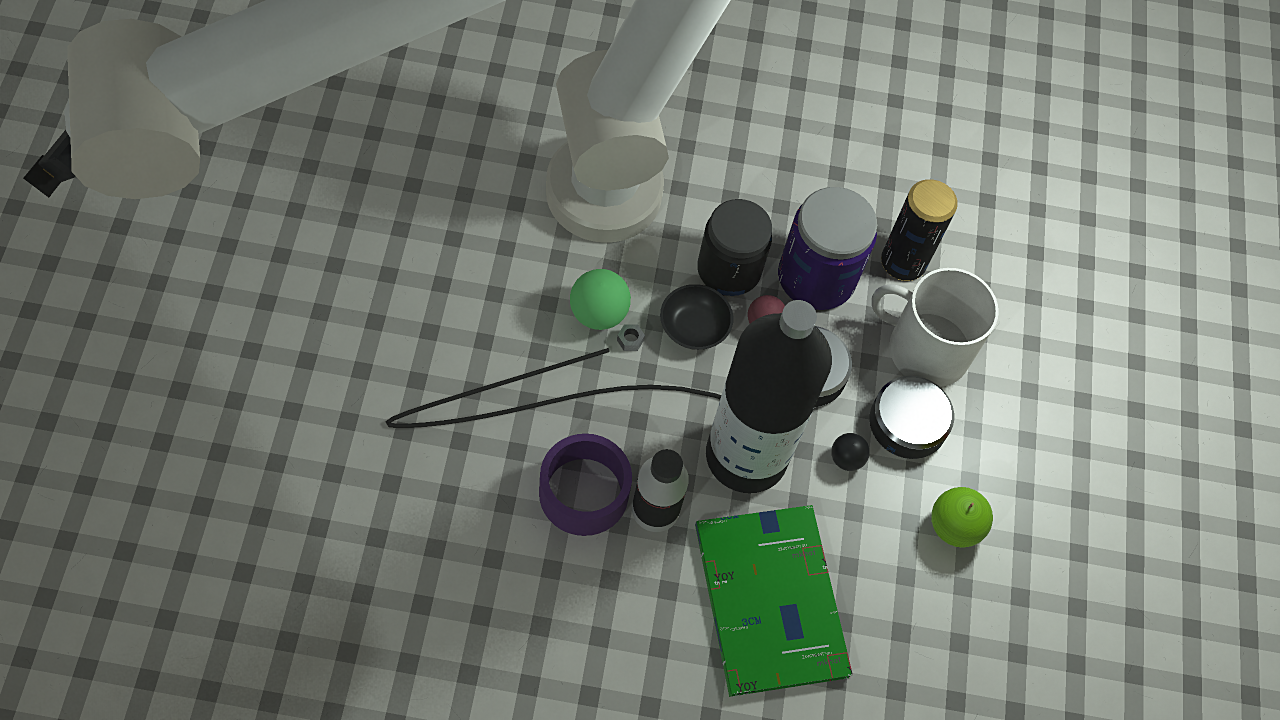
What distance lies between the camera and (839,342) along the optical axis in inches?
62.38

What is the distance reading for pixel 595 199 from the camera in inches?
64.06

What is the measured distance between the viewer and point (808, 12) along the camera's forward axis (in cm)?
182.7

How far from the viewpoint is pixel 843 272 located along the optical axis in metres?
1.561

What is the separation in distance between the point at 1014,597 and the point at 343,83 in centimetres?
94.5

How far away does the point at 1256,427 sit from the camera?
5.313 ft

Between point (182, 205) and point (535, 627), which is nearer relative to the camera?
point (535, 627)

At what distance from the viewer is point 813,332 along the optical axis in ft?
4.280

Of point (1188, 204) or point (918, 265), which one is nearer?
point (918, 265)

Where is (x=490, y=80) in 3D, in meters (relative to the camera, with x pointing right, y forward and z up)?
(-0.176, 1.742, 0.329)

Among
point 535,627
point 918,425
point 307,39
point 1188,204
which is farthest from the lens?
point 1188,204

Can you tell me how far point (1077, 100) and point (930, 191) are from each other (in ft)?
1.170

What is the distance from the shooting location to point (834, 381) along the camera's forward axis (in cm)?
156.3

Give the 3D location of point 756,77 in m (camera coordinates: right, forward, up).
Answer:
(0.140, 1.776, 0.339)

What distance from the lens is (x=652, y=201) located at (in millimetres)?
1644

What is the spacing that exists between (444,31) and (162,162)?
62.9 centimetres

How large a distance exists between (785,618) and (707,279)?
385 millimetres
